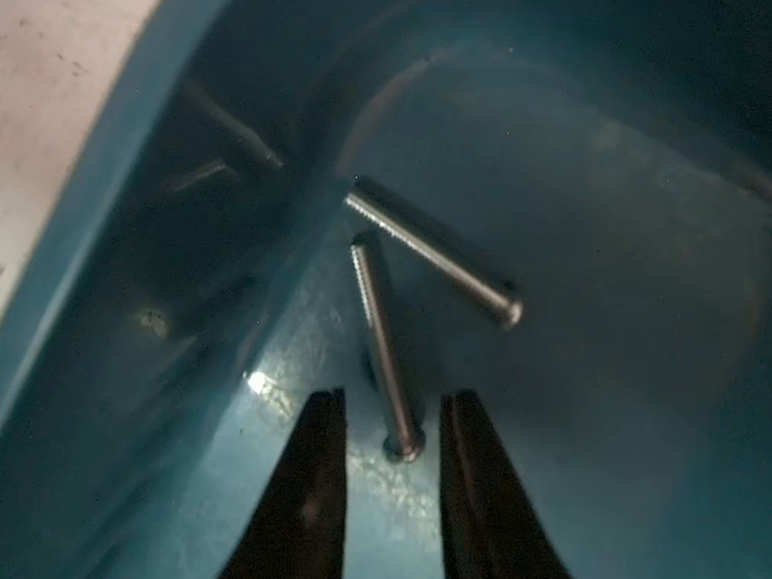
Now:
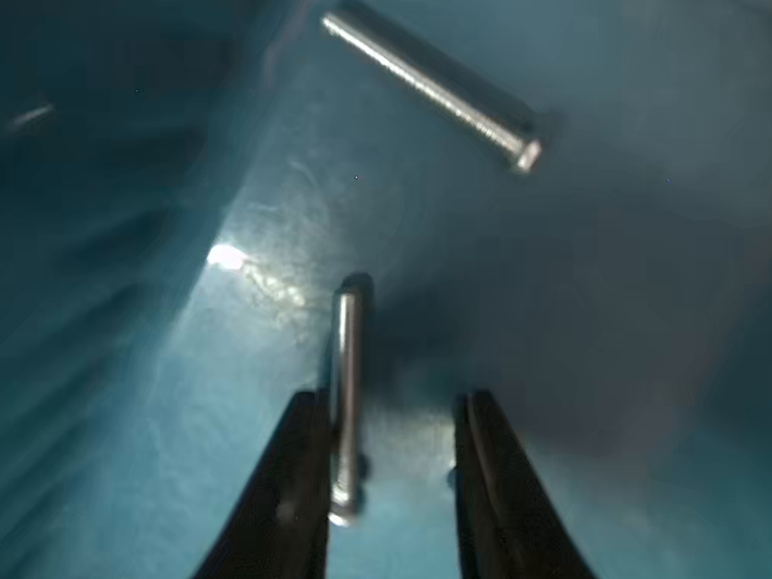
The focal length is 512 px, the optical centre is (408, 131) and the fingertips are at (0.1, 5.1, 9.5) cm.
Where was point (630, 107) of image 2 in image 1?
[595, 266]
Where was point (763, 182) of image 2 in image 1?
[707, 320]
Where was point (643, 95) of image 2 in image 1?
[605, 255]
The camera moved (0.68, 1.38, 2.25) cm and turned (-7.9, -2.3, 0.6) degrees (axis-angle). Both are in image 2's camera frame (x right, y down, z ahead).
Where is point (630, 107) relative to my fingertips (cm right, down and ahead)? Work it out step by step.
In image 1: (595, 266)
Lens distortion: small, but non-square pixels can throw off triangulation
Depth ≈ 8.9 cm
Right of the camera = (x − centre x) × depth / focal length = (630 − 408) × 8.9 / 512 = 3.9 cm
Down from the camera = (y − centre y) × depth / focal length = (107 − 131) × 8.9 / 512 = -0.4 cm
Offset = (right, down, depth) − fingertips = (3.9, -0.4, 8.9) − (0.1, 5.1, 9.5) = (3.8, -5.5, -0.6) cm
Between the fingers? no
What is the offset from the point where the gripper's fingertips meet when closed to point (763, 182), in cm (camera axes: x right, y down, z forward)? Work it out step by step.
In image 1: (707, 320)
Lens distortion: small, but non-square pixels can throw off triangulation
Depth ≈ 8.9 cm
Right of the camera = (x − centre x) × depth / focal length = (763 − 408) × 8.9 / 512 = 6.2 cm
Down from the camera = (y − centre y) × depth / focal length = (182 − 131) × 8.9 / 512 = 0.9 cm
Offset = (right, down, depth) − fingertips = (6.2, 0.9, 8.9) − (0.1, 5.1, 9.5) = (6.1, -4.2, -0.6) cm
Between the fingers? no
